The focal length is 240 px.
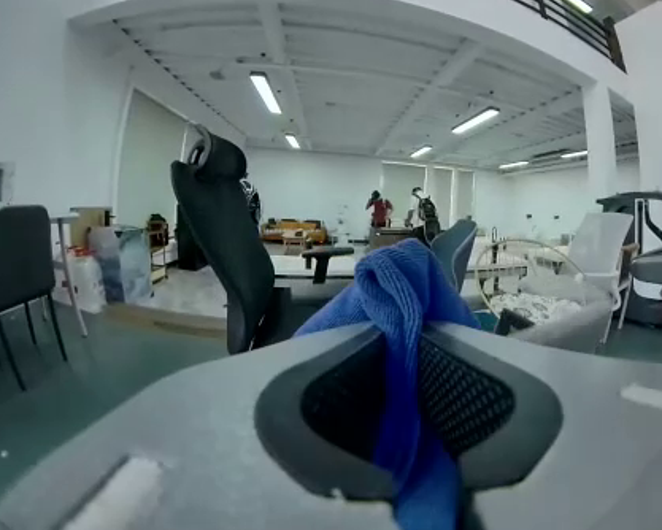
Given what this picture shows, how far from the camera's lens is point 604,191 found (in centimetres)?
133.9

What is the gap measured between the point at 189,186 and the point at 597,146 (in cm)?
328.8

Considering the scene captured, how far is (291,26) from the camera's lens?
1.64 m

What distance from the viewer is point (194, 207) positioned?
0.63m

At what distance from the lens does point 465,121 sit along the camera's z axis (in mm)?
2782

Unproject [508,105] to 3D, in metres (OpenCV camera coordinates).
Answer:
(2.513, -2.265, 2.318)

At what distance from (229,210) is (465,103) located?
372.4 cm

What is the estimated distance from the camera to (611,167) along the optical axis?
48.19 inches

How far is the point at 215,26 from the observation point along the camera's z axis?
1.65m

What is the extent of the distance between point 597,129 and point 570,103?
3.140 ft

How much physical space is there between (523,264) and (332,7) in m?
2.46

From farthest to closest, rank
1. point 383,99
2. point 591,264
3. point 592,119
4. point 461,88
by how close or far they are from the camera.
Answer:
point 383,99 → point 461,88 → point 592,119 → point 591,264

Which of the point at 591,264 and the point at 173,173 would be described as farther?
the point at 591,264

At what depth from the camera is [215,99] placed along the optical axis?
11.559 ft

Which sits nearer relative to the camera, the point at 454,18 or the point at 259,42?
the point at 454,18

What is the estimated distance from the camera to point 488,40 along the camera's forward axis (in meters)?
1.09

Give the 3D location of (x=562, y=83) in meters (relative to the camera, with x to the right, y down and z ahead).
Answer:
(2.742, -2.126, 1.461)

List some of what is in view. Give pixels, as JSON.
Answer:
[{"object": "blue cloth", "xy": [400, 345]}]
